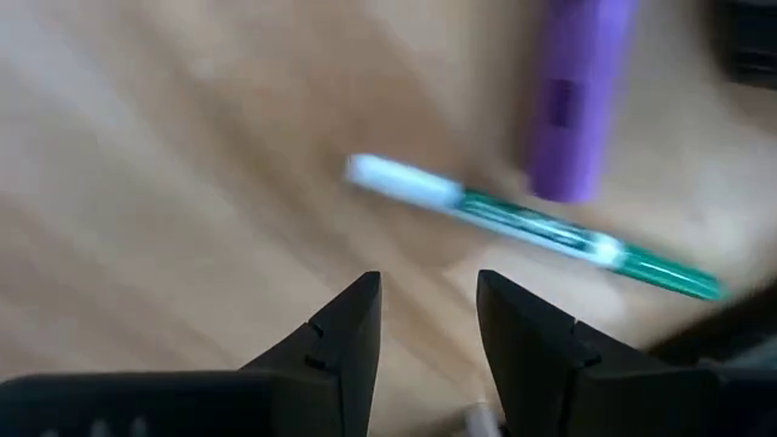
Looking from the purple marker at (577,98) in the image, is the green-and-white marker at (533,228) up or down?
down
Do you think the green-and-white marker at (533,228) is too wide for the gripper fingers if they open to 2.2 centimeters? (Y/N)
N
